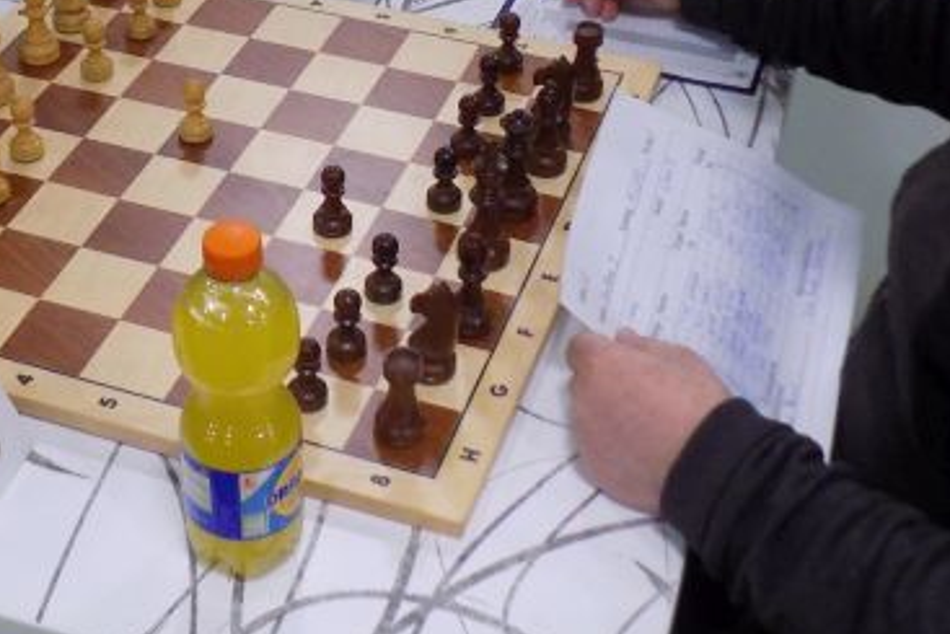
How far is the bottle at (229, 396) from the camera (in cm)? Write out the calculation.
Opposite edges: (234, 219), (243, 576)
Real span ~ 19.0 cm
Span in the image = sqrt((243 - 234)**2 + (576 - 219)**2) = 357 px
Focal length ~ 1760 px
Depth = focal length * real span / span in the image = 1760 * 19.0 / 357 = 93.7 cm
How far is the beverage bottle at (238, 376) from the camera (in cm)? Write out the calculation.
Opposite edges: (234, 219), (243, 576)
Real span ~ 18.8 cm
Span in the image = sqrt((243 - 234)**2 + (576 - 219)**2) = 357 px
Depth = focal length * real span / span in the image = 1760 * 18.8 / 357 = 92.7 cm
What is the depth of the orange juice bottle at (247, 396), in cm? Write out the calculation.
Opposite edges: (234, 219), (243, 576)
Real span ~ 19.0 cm
Span in the image = sqrt((243 - 234)**2 + (576 - 219)**2) = 357 px
Depth = focal length * real span / span in the image = 1760 * 19.0 / 357 = 93.7 cm
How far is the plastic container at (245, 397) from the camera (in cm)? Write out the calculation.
Opposite edges: (234, 219), (241, 577)
Real span ~ 19.0 cm
Span in the image = sqrt((241 - 234)**2 + (577 - 219)**2) = 358 px
Depth = focal length * real span / span in the image = 1760 * 19.0 / 358 = 93.4 cm
